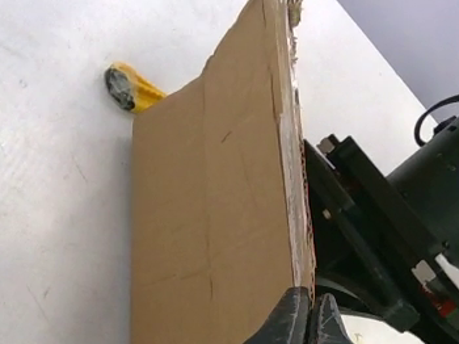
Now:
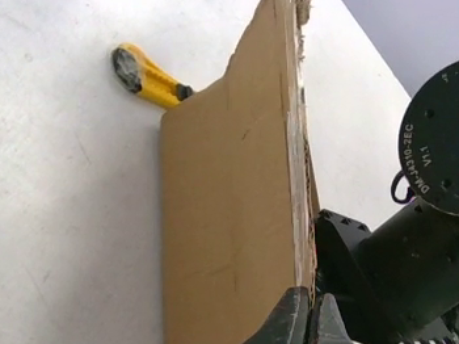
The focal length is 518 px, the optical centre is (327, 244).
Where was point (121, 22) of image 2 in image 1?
[113, 43]
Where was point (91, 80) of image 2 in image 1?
[84, 101]
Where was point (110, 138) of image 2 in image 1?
[106, 156]
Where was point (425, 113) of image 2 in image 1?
moved
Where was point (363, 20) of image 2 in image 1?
[362, 21]
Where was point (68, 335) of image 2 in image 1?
out of view
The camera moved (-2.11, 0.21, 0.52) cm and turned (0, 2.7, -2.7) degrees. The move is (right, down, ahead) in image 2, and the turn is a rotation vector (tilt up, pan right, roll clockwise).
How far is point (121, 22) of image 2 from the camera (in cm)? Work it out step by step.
Same point in image 1: (113, 43)
Lens distortion: small
With the camera's turn undone = (113, 43) rotated by (0, -2.7, 2.7) degrees = (94, 28)
Shift in x = 94 - 121 = -27 px
Pixels from centre = 94 - 327 = -233 px
Depth = (focal length · move right - pixels from centre · move ahead) / shift = (518 · (-2.11) - (-233) · 0.52) / (-27) = (-1092.98 - (-121.16)) / (-27) = -971.82 / (-27) = 36.0 cm
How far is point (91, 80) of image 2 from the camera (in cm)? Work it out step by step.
Same point in image 1: (84, 101)
Lens distortion: small
With the camera's turn undone = (84, 101) rotated by (0, -2.7, 2.7) degrees = (61, 86)
Shift in x = 61 - 91 = -30 px
Pixels from centre = 61 - 327 = -266 px
Depth = (focal length · move right - pixels from centre · move ahead) / shift = (518 · (-2.11) - (-266) · 0.52) / (-30) = (-1092.98 - (-138.32)) / (-30) = -954.66 / (-30) = 31.8 cm
